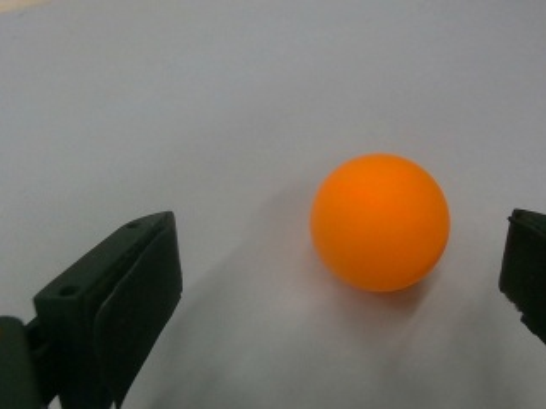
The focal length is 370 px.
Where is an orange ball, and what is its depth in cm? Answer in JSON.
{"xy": [379, 213], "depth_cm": 9.3}
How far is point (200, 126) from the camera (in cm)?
15.4
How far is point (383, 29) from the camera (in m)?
0.215
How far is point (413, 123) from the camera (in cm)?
16.9
